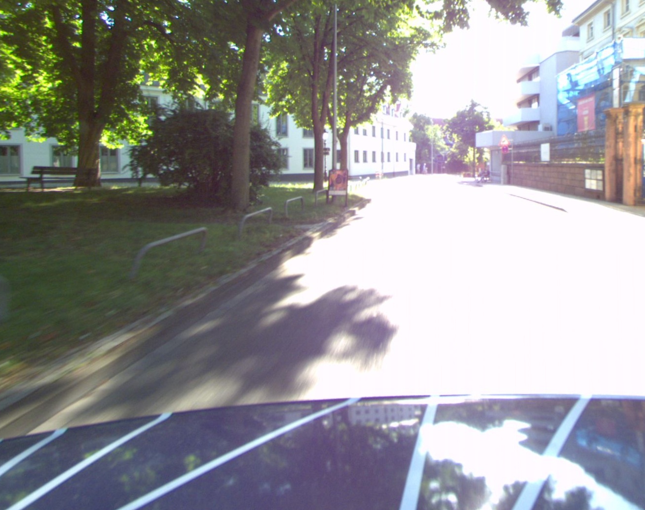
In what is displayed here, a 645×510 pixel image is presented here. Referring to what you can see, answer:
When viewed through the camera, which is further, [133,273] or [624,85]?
[624,85]

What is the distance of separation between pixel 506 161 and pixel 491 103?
1980cm

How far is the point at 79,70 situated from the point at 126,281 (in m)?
18.5

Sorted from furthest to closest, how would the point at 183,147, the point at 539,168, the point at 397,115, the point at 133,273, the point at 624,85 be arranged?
the point at 397,115
the point at 539,168
the point at 624,85
the point at 183,147
the point at 133,273

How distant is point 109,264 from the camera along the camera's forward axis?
7.62 m

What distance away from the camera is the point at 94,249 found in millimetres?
8540

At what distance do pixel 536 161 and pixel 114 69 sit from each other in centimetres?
2182

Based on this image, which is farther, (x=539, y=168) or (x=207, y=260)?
(x=539, y=168)

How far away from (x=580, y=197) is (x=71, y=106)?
22316 millimetres

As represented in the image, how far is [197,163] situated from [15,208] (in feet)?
12.5

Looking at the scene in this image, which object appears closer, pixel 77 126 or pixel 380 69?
pixel 77 126

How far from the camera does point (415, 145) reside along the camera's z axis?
6556 cm

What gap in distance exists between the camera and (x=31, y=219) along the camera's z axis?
11.3 m

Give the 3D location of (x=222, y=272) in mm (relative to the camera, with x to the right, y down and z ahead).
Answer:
(-1308, 181, 7156)

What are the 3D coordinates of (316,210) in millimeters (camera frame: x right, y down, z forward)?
(-27, -1421, 14438)

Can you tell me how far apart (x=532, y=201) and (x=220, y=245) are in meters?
14.1

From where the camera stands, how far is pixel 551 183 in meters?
21.1

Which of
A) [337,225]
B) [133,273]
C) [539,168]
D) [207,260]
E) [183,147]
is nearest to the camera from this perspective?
[133,273]

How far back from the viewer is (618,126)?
13535mm

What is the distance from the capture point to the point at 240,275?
23.5 ft

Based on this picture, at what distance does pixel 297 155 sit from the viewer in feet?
135

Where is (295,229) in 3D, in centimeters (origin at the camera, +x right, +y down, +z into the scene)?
(-50, -67, 1142)

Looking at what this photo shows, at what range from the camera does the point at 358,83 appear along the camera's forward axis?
25556 mm
